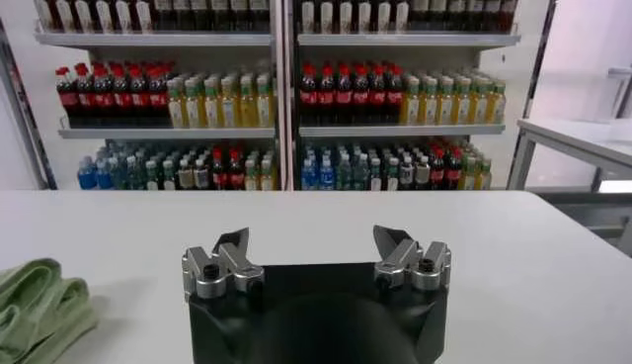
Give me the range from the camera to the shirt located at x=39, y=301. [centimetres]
28.2 cm.
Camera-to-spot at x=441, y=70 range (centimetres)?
161.2 cm.
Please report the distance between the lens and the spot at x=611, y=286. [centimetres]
35.9 cm.
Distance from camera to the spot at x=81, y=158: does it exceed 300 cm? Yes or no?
No.
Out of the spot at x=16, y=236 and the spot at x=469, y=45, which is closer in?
The spot at x=16, y=236.
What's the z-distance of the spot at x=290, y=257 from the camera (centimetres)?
40.7 cm.
